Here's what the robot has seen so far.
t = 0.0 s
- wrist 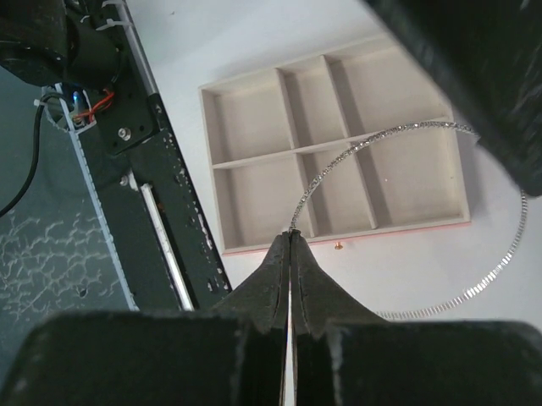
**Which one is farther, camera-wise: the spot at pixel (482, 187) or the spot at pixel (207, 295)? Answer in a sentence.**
My answer is the spot at pixel (207, 295).

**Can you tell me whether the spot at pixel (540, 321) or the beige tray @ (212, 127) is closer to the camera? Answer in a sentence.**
The spot at pixel (540, 321) is closer to the camera.

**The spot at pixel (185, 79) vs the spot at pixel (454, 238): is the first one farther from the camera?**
Yes

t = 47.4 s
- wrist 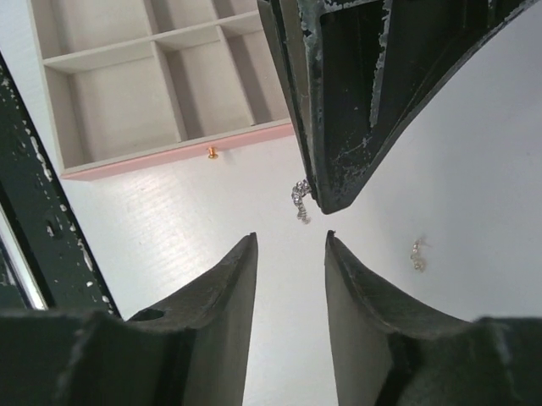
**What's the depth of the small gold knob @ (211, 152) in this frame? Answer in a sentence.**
I'd say 27 cm.

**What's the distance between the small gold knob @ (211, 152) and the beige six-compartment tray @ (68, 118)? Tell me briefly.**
Just about 12 cm.

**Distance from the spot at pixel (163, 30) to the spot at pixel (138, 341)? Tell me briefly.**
approx 30 cm

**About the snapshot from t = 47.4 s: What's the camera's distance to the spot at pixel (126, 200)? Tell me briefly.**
Maybe 30 cm.

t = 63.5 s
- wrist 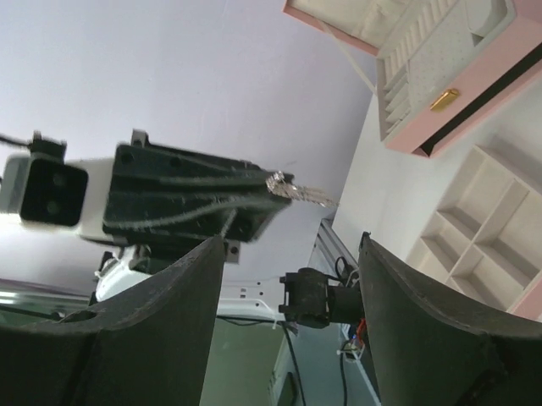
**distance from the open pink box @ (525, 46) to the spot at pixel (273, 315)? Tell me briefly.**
47 cm

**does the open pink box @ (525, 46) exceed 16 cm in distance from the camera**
Yes

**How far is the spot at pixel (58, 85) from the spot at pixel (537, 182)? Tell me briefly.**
Somewhere around 80 cm.

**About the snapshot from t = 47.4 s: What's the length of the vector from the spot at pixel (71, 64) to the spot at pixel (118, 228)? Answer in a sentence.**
I'd say 13 cm.

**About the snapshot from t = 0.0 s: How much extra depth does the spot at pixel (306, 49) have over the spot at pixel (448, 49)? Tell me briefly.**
By about 29 cm.

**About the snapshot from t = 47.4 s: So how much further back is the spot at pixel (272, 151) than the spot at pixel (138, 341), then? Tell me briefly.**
24 cm, approximately.

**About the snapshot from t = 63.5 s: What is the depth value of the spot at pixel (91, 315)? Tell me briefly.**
7 cm.

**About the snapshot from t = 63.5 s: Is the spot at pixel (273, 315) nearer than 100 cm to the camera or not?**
Yes

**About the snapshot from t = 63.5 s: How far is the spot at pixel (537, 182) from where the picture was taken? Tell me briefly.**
34 cm.

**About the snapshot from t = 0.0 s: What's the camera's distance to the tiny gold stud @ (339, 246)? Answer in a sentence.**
It's roughly 33 cm from the lens.

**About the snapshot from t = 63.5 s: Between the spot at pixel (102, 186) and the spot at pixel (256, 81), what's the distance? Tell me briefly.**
Close to 58 cm.

